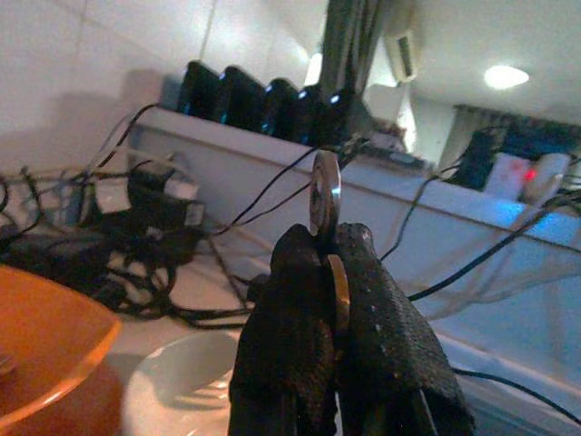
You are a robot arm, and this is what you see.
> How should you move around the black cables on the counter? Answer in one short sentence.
Move slowly and keep clear of the cables so they don't snag or get pulled loose.
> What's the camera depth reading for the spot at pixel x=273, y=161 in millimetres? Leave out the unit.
576
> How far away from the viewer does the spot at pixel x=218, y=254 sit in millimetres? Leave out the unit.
607
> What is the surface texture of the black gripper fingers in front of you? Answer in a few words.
Rough and finely bumpy
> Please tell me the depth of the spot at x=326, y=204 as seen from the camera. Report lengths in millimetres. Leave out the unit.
86
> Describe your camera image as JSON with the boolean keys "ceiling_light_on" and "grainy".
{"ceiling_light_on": true, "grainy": true}
